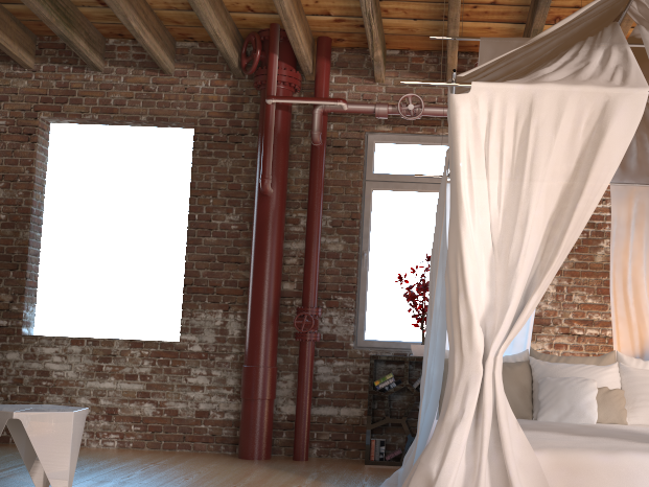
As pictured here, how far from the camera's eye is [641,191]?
606 centimetres

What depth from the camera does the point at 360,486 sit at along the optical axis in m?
5.98

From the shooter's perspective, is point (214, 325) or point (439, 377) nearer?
point (439, 377)

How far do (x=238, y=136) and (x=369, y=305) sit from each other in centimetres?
177

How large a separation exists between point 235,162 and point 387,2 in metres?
1.88

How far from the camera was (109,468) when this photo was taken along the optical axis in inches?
255

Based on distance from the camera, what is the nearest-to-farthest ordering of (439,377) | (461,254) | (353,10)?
1. (461,254)
2. (439,377)
3. (353,10)

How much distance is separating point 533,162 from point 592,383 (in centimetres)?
219

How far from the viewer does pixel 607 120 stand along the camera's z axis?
12.8 ft

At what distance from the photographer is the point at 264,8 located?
7.11 metres

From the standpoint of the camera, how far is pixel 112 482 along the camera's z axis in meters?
5.90

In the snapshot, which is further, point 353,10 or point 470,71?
point 353,10

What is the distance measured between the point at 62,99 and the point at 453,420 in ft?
17.4

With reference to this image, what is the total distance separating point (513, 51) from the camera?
4.10 metres

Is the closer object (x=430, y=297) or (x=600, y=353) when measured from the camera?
(x=430, y=297)

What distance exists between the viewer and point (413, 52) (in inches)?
302

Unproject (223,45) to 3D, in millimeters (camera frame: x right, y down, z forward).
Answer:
(-759, -1493, 7159)

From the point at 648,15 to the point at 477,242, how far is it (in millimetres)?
1562

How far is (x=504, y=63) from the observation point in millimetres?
4257

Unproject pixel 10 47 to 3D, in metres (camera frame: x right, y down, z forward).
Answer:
(-2.45, -1.54, 7.65)

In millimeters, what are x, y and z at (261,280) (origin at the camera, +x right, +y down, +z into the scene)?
(-481, 292, 7306)

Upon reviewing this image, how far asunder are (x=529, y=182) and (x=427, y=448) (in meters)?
1.23

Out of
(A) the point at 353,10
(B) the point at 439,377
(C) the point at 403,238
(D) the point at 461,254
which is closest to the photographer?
(D) the point at 461,254
